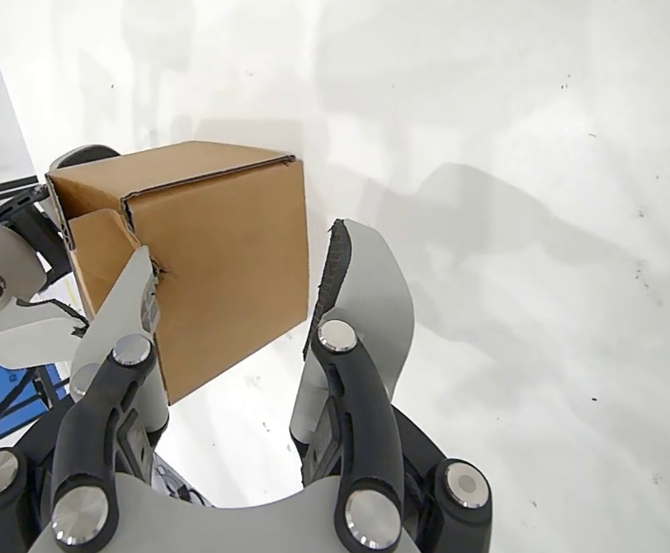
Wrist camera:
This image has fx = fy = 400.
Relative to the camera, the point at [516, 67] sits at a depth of 4.2 in.
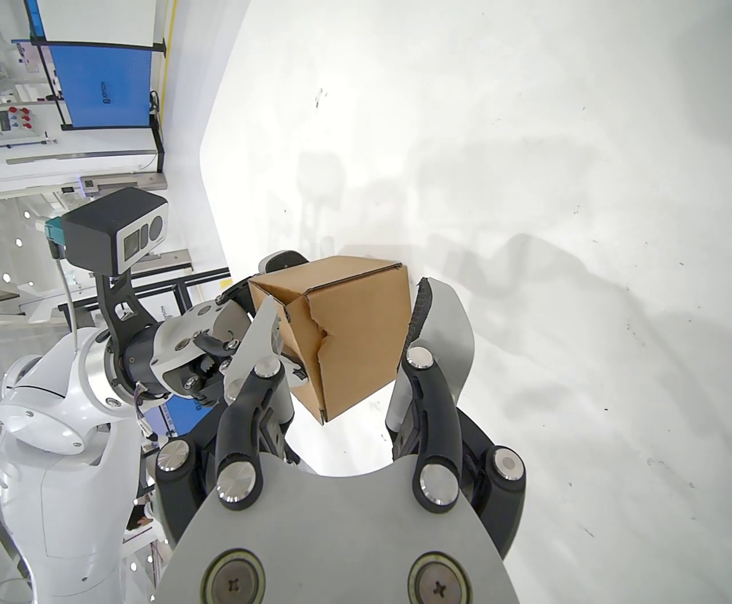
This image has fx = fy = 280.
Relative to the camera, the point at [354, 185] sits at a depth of 7.9 in.
